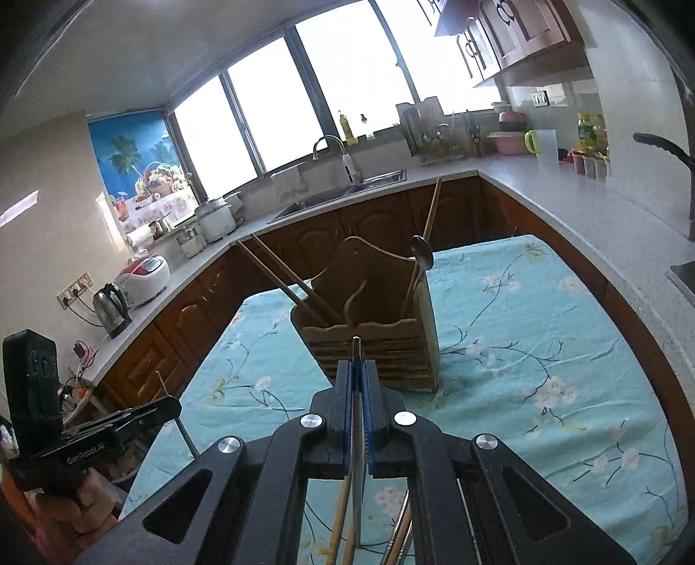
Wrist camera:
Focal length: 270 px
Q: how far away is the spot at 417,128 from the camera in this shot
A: 1.27m
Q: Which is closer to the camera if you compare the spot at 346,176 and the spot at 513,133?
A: the spot at 513,133
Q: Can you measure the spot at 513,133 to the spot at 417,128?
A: 0.56m
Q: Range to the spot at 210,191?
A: 2.06m
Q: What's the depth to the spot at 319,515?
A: 0.21m
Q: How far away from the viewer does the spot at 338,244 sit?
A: 1.39m
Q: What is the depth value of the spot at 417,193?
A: 1.16m
